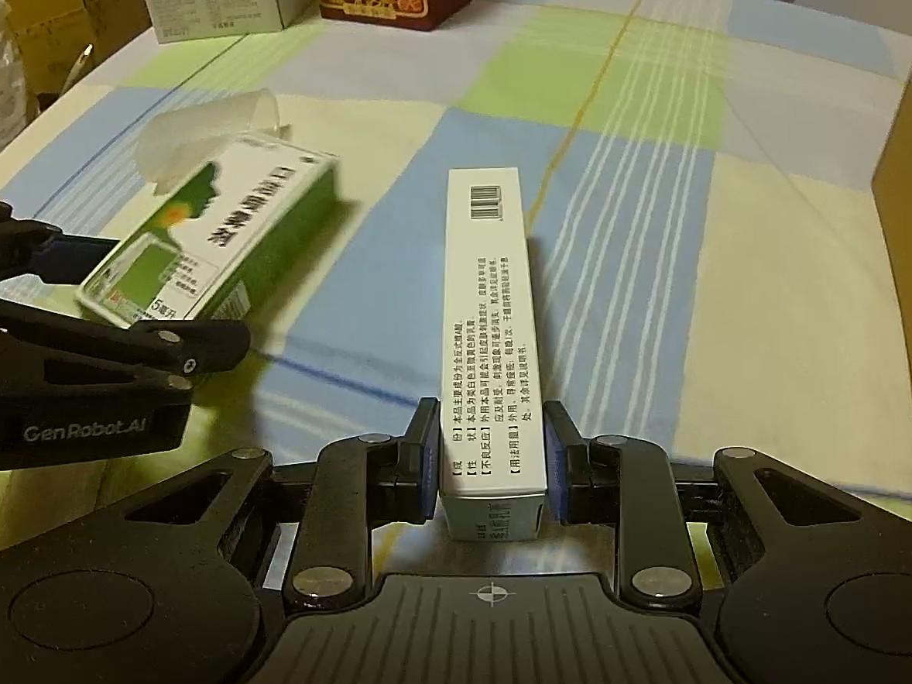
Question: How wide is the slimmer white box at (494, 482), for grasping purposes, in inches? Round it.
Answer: Width-wise, the slimmer white box at (494, 482) comes in at 1 inch.

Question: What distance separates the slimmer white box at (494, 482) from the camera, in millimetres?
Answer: The camera is separated from the slimmer white box at (494, 482) by 118 millimetres.

